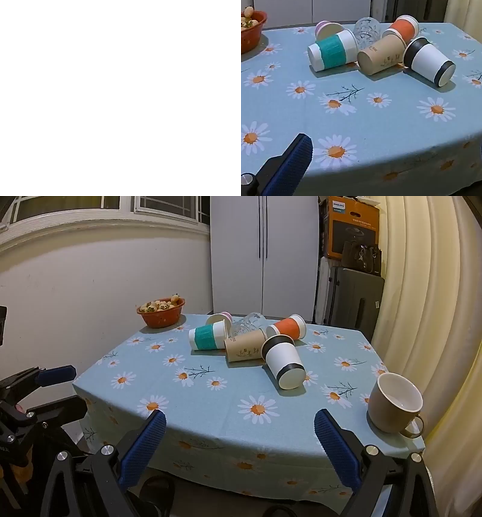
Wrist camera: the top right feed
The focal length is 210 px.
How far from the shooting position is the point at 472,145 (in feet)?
1.025

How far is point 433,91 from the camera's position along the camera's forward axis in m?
0.386

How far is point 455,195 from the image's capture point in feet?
2.028

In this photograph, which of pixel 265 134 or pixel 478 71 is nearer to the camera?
pixel 265 134

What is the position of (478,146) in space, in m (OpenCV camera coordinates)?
(0.201, 0.091, 0.325)

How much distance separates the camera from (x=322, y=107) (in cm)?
34.5

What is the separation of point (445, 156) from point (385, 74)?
20.7 cm

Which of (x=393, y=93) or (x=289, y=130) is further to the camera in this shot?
(x=393, y=93)

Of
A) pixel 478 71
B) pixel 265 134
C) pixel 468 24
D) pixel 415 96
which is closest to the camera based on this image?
pixel 265 134

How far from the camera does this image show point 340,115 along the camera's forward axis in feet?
1.088

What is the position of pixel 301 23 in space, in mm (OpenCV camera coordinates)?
(-525, -608, 1662)

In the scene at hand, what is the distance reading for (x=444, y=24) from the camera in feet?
2.320

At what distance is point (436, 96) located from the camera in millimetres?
373

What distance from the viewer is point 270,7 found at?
1500 mm

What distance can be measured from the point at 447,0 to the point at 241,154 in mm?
1465

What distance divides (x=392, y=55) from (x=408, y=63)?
0.120ft

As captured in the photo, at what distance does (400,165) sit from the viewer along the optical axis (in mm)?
282

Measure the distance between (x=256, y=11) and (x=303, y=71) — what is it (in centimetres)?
28.5

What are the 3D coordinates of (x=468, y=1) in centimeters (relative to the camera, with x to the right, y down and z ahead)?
(67.1, -61.5, 113.2)

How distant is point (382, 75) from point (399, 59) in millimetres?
49

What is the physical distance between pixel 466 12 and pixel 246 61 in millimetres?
1260

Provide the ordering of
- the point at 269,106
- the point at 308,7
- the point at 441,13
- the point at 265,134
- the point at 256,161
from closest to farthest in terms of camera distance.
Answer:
the point at 256,161 < the point at 265,134 < the point at 269,106 < the point at 441,13 < the point at 308,7

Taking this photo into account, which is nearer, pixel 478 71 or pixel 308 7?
pixel 478 71
